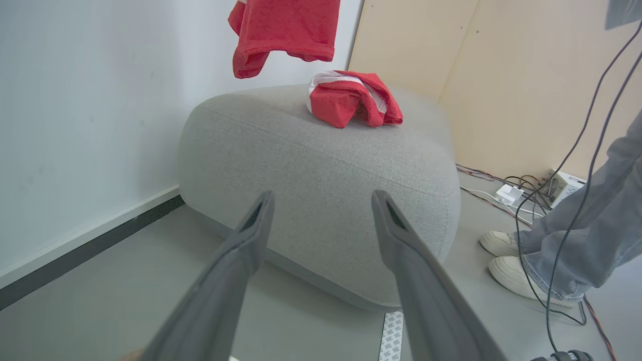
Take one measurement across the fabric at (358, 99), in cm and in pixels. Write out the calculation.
True size ≈ 16.3 cm
Opposite edges: (306, 99), (394, 99)
Apparent size = 394 - 306 = 88 px
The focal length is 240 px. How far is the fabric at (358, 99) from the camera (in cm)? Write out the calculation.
Depth = focal length × true size / apparent size = 240 × 16.3 / 88 = 44.5 cm
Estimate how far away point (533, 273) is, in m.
0.611
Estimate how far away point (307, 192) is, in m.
0.405
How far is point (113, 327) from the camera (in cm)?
37.1
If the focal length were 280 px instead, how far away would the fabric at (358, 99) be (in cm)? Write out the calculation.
Depth = focal length × true size / apparent size = 280 × 16.3 / 88 = 51.9 cm
